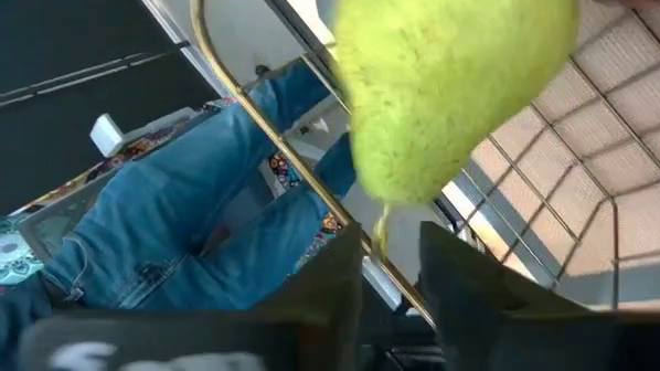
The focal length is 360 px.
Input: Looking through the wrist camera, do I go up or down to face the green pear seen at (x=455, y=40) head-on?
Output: The answer is up.
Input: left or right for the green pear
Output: Right, no doubt.
